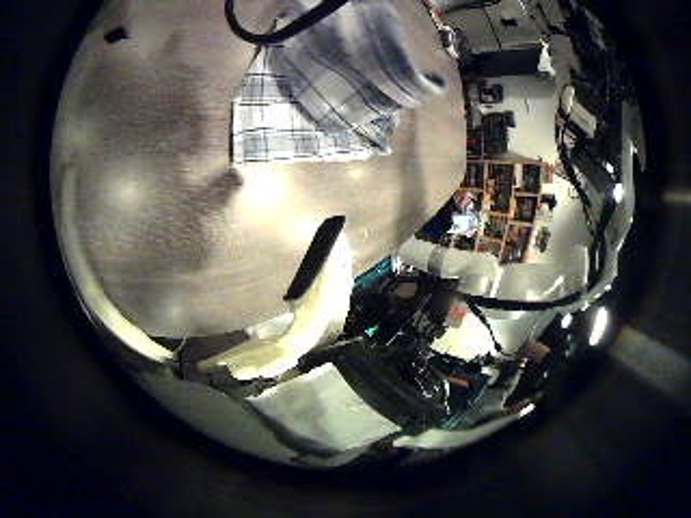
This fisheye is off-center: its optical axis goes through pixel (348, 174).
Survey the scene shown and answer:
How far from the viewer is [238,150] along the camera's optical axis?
0.418 feet

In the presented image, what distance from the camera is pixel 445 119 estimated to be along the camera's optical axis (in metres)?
0.541

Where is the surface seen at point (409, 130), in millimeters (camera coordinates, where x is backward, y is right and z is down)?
(-360, 142, -103)

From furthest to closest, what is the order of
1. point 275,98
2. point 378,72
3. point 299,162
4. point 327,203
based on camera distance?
point 327,203 → point 299,162 → point 275,98 → point 378,72

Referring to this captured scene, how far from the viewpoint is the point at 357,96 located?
0.442 ft

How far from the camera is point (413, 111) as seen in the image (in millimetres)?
372

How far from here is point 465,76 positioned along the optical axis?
5.558 ft

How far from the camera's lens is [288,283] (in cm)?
19.1

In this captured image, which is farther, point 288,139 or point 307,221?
point 307,221

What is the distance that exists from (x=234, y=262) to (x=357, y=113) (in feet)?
0.693

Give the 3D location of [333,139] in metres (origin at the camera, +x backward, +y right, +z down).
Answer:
(-0.216, -0.020, -0.048)

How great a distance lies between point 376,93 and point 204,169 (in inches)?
7.02

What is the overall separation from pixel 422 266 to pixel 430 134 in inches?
15.81

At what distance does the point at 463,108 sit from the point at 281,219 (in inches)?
40.78

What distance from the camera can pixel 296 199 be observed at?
0.199 m

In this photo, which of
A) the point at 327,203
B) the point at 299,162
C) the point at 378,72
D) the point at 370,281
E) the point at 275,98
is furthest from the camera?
the point at 370,281

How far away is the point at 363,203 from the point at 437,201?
1.199ft

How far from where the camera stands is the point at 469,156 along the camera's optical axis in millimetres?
1972

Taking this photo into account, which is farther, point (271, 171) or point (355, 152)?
point (355, 152)

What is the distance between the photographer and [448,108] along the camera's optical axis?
56.3 cm

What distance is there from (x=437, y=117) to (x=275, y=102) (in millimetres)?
504

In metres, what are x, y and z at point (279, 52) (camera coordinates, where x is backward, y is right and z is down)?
(-0.135, -0.070, -0.125)

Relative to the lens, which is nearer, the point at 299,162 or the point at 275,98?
the point at 275,98
